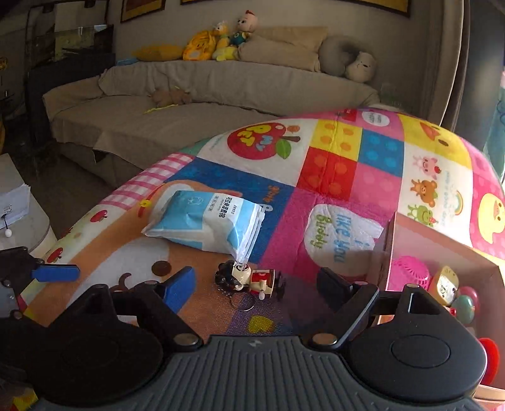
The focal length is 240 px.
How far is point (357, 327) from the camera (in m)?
0.063
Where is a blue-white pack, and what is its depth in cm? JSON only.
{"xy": [202, 220], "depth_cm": 24.4}
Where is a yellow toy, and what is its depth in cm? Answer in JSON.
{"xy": [200, 49], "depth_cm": 129.6}
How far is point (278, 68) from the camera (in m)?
1.047
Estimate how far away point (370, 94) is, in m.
0.913
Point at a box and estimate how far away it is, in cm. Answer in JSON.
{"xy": [406, 237], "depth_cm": 25.6}
